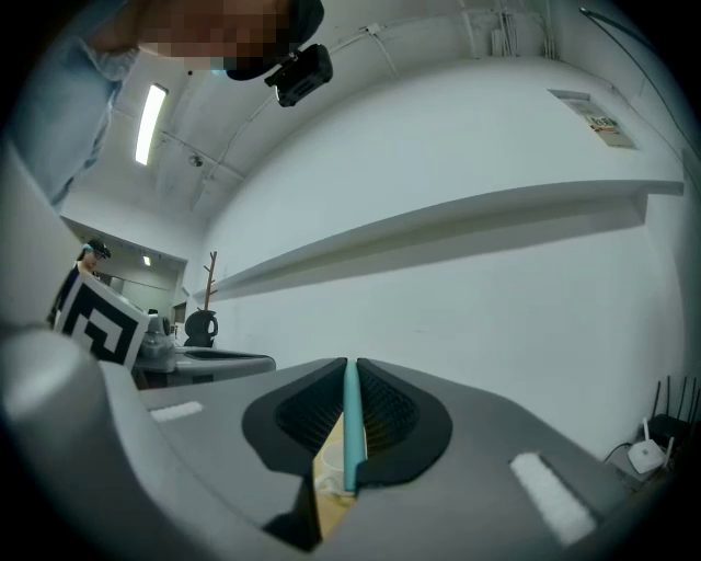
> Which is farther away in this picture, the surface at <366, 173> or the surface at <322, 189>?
The surface at <322, 189>.
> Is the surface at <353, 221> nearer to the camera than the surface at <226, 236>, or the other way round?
The surface at <353, 221>.
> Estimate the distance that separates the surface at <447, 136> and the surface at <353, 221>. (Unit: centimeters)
55.7 cm.
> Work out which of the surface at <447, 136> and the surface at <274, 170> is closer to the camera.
The surface at <447, 136>.
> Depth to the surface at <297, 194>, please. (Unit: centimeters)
95.1 cm.
